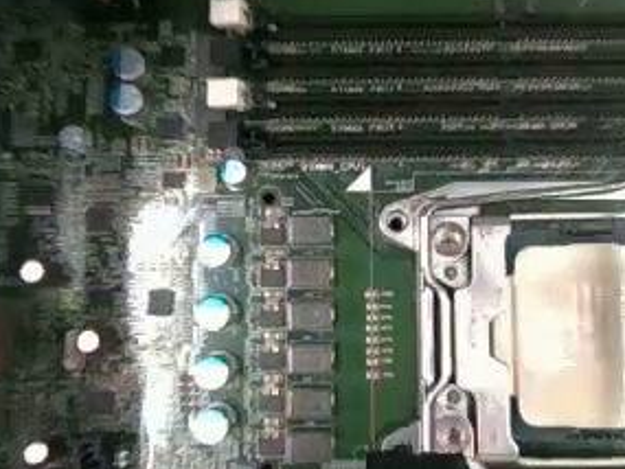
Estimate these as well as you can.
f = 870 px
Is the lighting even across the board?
No, there is a harsh bright glare on the left part of the board, while other areas are much darker.
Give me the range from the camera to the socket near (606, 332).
It's roughly 20.7 cm from the lens.
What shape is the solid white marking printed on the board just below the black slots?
A triangle
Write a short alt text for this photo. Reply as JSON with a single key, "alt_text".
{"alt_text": "Top-down view of a green circuit board with long black memory slots at the top and a metal-framed processor on the right"}
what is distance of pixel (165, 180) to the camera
Roughly 22.5 cm from the viewpoint.
